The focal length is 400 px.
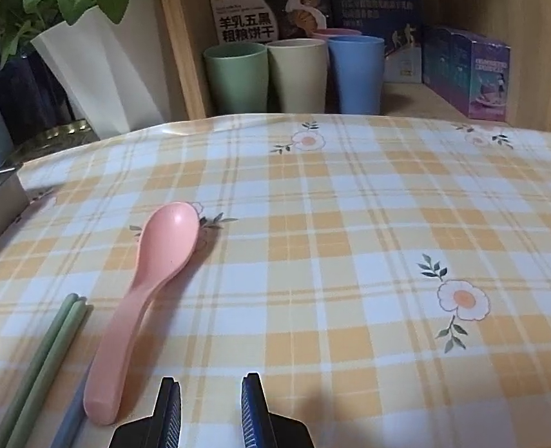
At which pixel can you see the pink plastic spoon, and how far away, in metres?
(149, 287), 0.202 metres

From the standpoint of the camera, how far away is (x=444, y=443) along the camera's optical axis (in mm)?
127

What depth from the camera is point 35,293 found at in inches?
8.75

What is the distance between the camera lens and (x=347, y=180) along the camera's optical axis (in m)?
0.307

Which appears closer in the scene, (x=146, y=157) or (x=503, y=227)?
(x=503, y=227)

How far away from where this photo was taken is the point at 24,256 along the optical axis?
0.260 metres

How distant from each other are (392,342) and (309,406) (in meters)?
0.050

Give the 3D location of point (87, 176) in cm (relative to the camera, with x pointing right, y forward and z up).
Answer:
(-18.4, 36.8, 5.3)

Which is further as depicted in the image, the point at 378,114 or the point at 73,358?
the point at 378,114

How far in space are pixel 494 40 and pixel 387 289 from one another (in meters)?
0.481

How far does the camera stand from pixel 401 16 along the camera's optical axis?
1.937 feet

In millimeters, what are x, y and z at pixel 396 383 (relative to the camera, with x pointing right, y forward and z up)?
(53, 153, -64)

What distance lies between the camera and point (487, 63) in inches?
17.93

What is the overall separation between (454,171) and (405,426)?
242mm

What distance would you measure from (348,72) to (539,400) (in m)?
0.408

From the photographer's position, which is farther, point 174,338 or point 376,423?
point 174,338

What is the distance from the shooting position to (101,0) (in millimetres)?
276

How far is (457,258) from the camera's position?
0.221 meters
